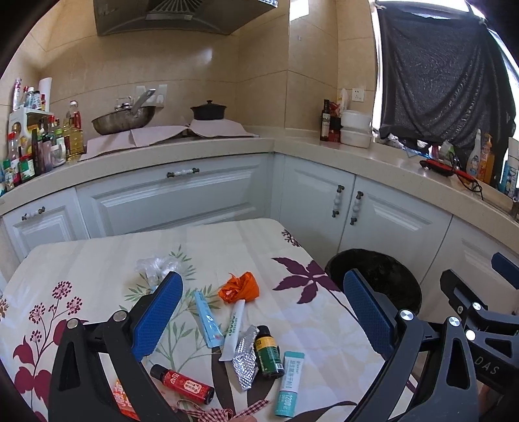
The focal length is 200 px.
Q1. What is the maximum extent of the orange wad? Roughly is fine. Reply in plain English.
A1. Roughly 6 cm at its longest.

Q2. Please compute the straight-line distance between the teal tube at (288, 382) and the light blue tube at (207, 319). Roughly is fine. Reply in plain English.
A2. Straight line: 13 cm.

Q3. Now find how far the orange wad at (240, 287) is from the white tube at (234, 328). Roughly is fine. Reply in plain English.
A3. Best guess: 6 cm.

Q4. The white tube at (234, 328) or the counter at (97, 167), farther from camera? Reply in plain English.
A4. I think the counter.

